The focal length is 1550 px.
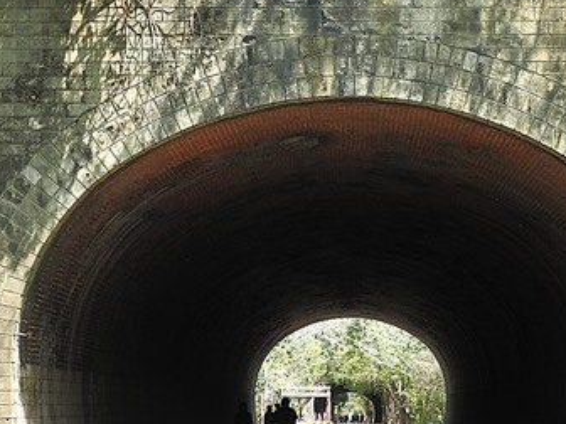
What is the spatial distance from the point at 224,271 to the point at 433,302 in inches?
319

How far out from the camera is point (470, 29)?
48.4ft

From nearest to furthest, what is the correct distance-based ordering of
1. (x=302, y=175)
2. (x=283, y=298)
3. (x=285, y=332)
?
(x=302, y=175), (x=283, y=298), (x=285, y=332)

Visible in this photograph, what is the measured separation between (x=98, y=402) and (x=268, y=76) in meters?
6.01

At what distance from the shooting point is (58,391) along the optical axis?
16824mm

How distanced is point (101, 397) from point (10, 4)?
242 inches

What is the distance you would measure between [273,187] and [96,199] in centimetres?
431

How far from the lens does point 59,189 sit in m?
14.7

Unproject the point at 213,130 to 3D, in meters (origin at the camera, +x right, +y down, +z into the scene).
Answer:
(-0.69, -0.80, 15.20)

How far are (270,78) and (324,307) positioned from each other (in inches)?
871

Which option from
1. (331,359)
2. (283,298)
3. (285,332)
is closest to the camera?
(283,298)

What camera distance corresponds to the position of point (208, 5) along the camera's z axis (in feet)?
48.7

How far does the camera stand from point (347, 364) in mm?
63005

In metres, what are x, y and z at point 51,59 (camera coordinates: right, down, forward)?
(-2.22, -1.46, 14.85)

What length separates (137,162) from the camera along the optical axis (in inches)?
593

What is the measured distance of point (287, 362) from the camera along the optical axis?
63.8 m

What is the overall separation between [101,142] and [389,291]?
18.3m

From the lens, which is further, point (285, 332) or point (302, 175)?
point (285, 332)

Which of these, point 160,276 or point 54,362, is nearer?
point 54,362

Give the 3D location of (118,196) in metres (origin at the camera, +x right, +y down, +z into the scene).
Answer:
(-1.67, -0.16, 15.75)

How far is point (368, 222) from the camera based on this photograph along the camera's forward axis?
76.4 feet

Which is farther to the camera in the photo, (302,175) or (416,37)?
(302,175)

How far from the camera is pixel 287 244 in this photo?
2456 cm
